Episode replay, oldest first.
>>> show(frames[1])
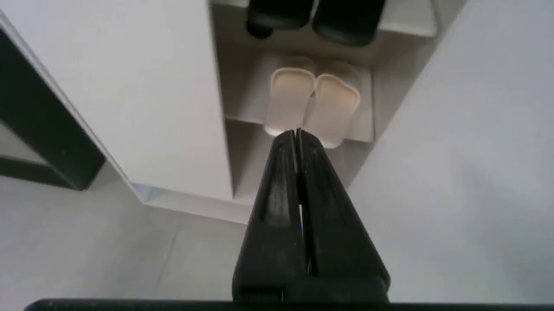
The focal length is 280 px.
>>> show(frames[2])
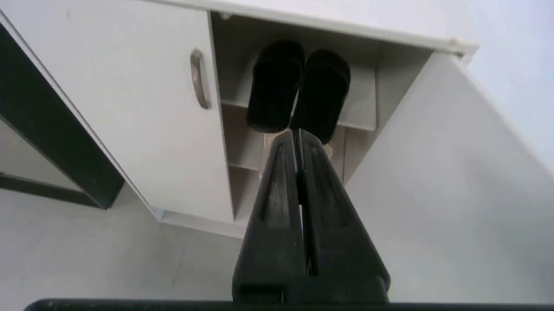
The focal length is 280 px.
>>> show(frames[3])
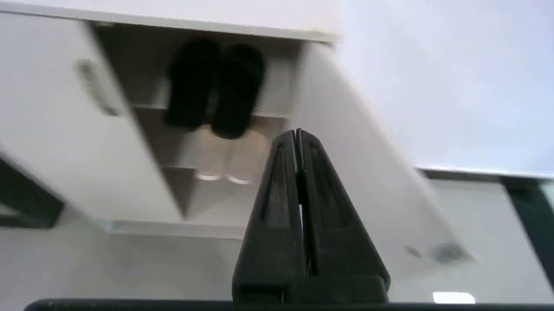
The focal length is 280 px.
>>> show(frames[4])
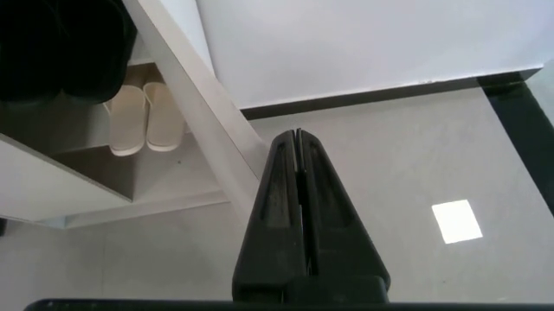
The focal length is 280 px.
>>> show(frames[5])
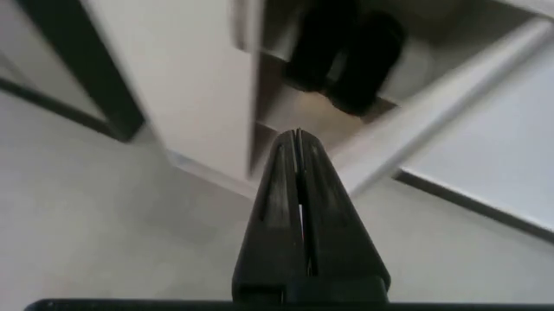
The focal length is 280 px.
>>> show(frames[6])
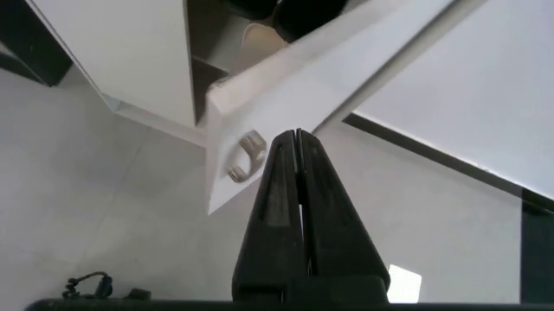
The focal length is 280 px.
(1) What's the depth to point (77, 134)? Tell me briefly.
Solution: 83.3 centimetres or so.
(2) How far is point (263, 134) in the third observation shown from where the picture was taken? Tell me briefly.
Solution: About 75.0 centimetres from the camera.
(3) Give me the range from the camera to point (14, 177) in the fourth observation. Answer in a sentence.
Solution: That's 52.3 centimetres.
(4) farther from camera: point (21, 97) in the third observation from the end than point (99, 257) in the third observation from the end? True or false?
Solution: false
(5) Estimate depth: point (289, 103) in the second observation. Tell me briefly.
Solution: Around 50.9 centimetres.
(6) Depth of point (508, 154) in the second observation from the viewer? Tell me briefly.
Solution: 25.7 centimetres or so.
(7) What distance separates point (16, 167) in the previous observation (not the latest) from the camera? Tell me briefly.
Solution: Roughly 95.0 centimetres from the viewpoint.
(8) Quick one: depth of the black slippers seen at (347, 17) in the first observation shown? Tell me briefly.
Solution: Estimated at 34.4 centimetres.
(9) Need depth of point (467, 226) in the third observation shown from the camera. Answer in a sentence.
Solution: That's 105.8 centimetres.
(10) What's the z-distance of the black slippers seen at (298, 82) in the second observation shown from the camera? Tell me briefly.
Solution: About 52.7 centimetres.
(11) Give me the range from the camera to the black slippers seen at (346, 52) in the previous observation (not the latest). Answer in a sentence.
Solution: The black slippers seen at (346, 52) in the previous observation (not the latest) sits about 46.8 centimetres away.
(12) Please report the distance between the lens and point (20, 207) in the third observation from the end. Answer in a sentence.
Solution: It's roughly 66.8 centimetres from the lens.
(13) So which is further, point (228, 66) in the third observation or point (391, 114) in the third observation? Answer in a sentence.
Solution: Point (391, 114) in the third observation is the farther one.
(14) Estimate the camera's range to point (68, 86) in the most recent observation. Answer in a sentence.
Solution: The camera is 86.2 centimetres from point (68, 86) in the most recent observation.
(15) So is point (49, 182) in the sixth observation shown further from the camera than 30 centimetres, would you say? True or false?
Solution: true
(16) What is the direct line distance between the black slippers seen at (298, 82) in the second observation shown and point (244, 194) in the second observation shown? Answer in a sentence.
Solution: That's roughly 48.9 centimetres.
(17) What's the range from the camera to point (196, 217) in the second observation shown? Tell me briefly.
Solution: Estimated at 100.3 centimetres.
